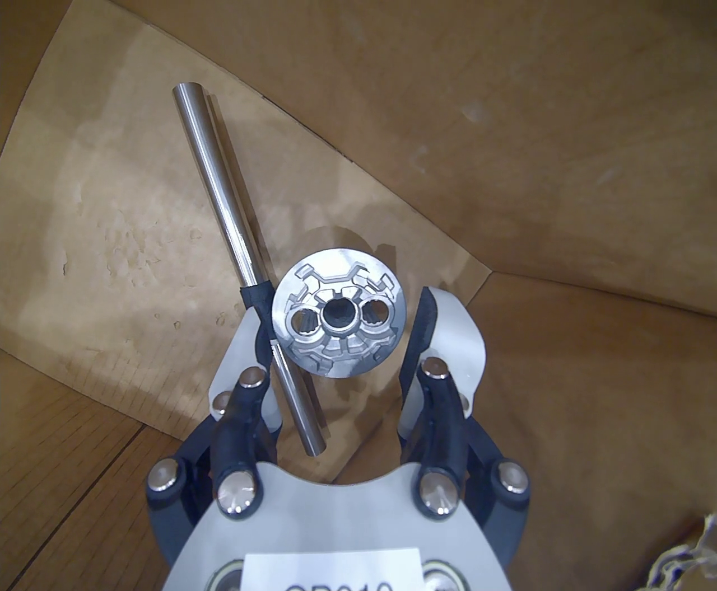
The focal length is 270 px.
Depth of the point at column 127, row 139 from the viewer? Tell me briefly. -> Looks like 0.140 m.
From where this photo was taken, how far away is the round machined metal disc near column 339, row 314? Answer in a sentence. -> The depth is 0.122 m.
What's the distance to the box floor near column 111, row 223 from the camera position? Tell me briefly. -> 0.151 m.
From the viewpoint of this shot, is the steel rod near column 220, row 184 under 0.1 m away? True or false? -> False
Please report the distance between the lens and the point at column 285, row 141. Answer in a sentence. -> That's 0.148 m.
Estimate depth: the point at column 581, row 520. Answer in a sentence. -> That's 0.081 m.
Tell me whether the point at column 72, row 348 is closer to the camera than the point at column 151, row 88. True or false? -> False
